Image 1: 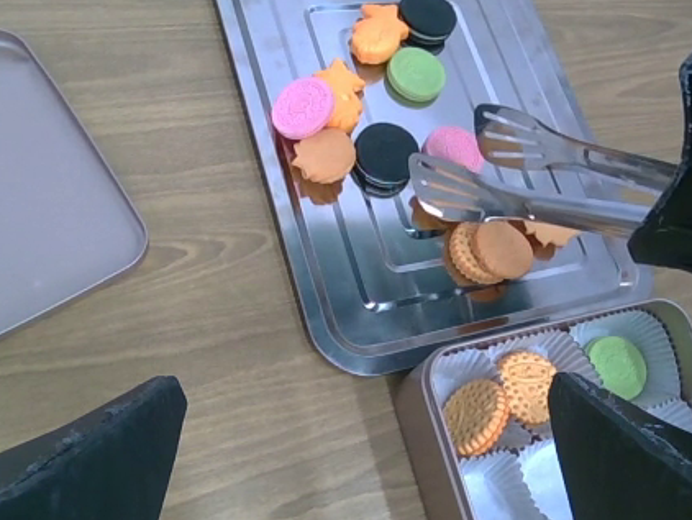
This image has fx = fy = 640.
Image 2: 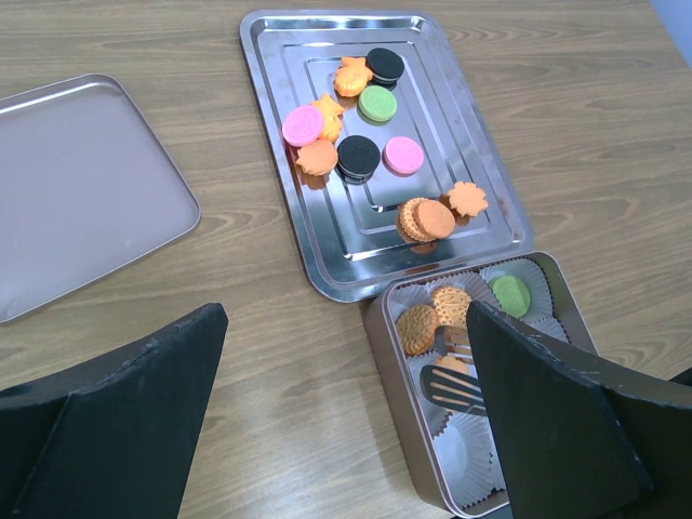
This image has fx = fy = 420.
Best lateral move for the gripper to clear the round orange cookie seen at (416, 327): left.
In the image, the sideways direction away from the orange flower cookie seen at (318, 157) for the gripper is right.
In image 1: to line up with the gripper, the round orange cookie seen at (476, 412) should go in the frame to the left.
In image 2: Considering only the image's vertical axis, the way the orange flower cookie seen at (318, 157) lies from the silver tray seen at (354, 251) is up.
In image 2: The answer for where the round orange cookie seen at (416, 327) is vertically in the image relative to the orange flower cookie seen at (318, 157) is down.
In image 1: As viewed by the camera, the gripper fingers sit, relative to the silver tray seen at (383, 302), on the left.
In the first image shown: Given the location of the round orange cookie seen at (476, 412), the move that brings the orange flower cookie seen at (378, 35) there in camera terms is 2.2in to the right, 10.3in down and 3.9in back.
